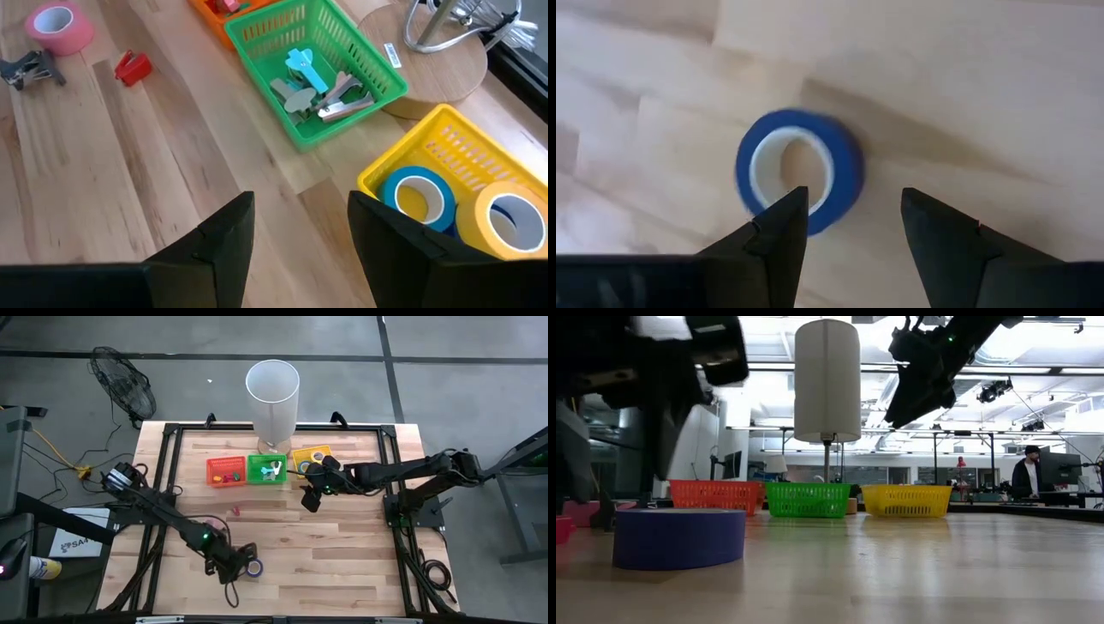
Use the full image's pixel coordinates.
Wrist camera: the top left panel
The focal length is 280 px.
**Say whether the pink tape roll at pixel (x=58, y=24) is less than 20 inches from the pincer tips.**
Yep

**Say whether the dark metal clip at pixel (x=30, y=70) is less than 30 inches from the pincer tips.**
Yep

